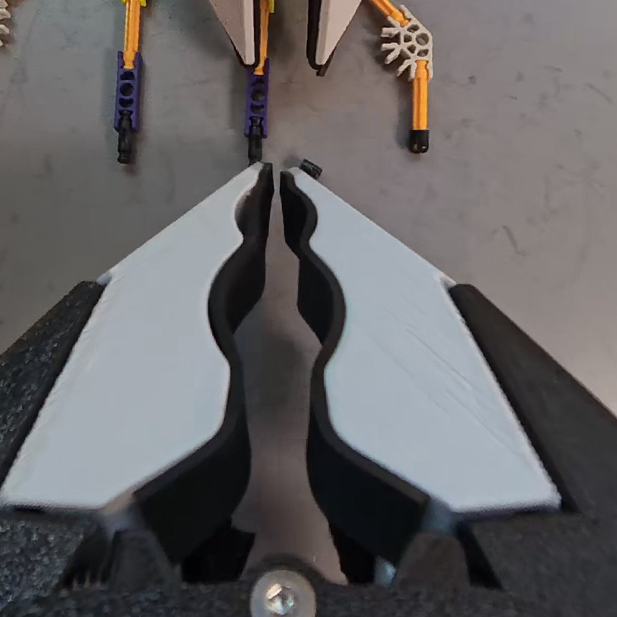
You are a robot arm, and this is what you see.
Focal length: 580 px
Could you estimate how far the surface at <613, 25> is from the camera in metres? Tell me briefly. I'd estimate 0.17 m.
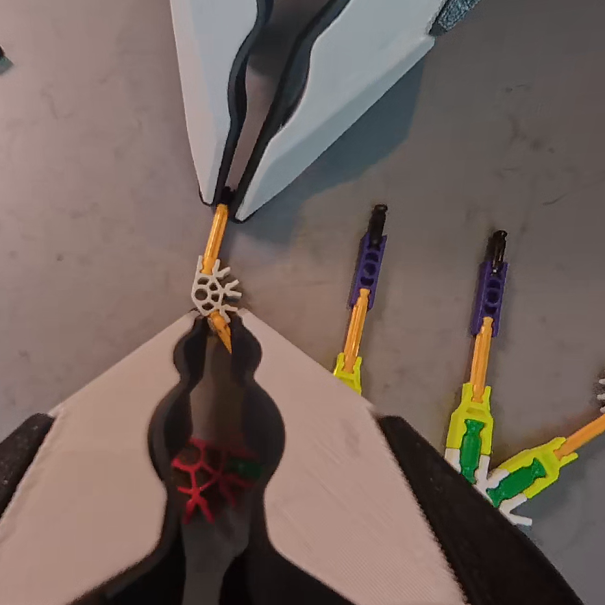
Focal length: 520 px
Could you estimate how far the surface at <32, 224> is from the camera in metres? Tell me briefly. I'd estimate 0.15 m.
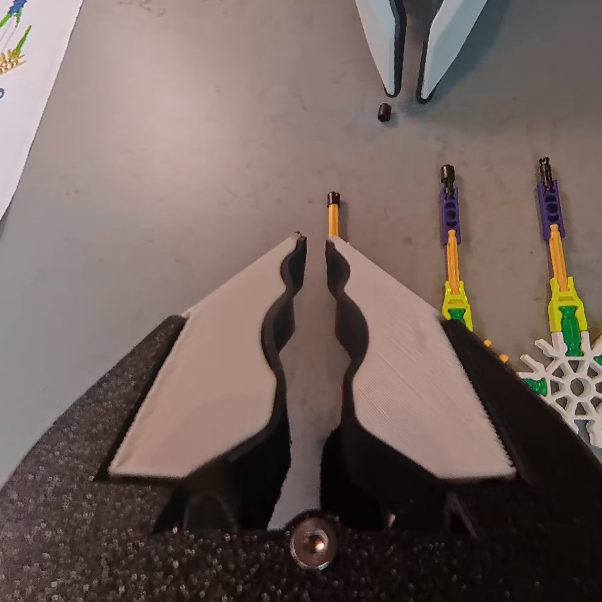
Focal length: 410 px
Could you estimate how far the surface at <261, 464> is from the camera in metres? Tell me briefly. I'd estimate 0.07 m.
